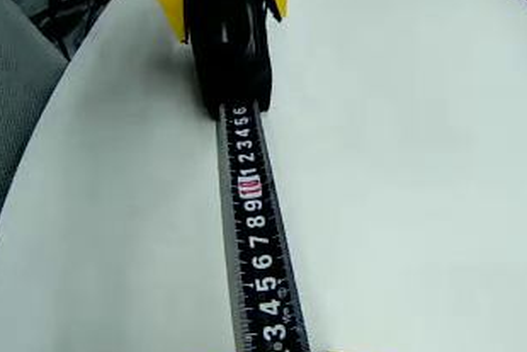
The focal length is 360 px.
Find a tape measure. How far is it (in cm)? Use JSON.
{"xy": [274, 346], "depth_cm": 12.3}
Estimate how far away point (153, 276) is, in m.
0.15
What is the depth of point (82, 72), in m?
0.29
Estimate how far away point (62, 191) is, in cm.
19.5
